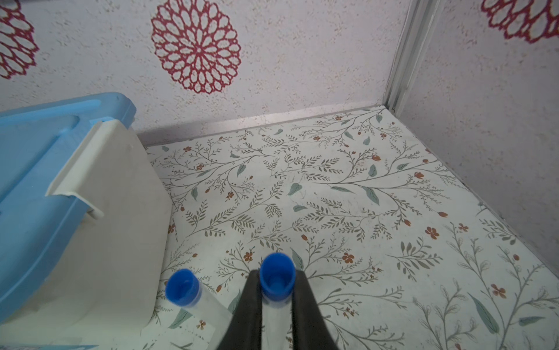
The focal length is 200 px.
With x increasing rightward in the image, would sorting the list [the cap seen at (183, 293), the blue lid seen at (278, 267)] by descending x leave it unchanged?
no
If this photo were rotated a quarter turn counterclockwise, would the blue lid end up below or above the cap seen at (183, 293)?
above
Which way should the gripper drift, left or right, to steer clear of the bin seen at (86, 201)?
right
